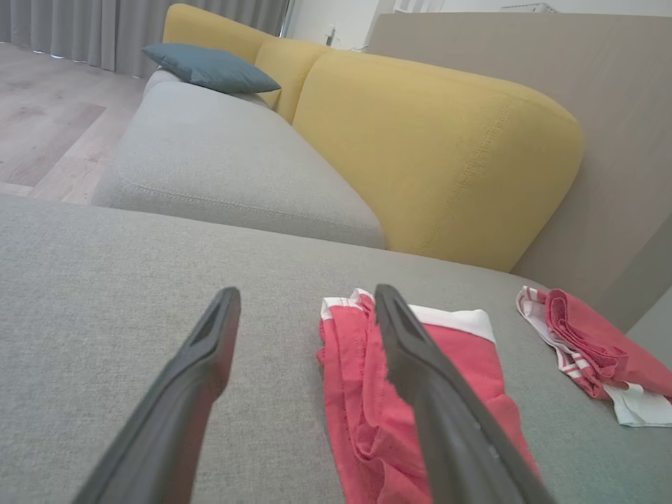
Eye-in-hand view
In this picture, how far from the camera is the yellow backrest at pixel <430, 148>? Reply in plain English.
Estimated at 74.2 cm.
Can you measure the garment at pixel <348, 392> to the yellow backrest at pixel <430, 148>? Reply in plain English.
Approximately 64.1 cm.
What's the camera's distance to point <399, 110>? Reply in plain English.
Approximately 86.2 cm.
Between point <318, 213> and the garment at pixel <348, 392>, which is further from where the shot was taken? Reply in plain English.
point <318, 213>
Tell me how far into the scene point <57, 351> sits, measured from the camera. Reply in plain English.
I'd say 19.0 cm.
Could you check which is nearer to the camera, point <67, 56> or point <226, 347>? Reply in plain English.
Point <226, 347> sits closer.
